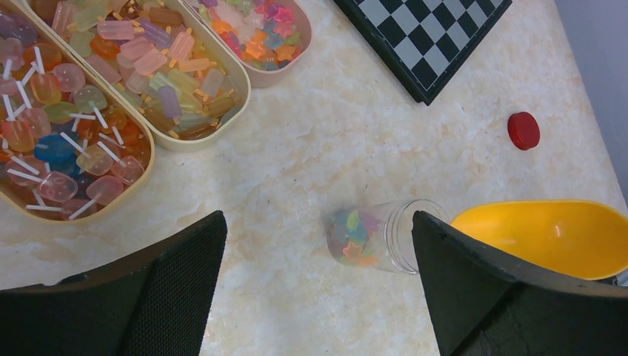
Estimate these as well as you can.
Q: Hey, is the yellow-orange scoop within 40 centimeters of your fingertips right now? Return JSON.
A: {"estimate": true}
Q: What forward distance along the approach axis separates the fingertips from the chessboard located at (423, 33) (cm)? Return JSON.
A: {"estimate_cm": 36}
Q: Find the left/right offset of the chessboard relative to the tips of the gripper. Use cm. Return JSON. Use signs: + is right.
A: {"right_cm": 15}
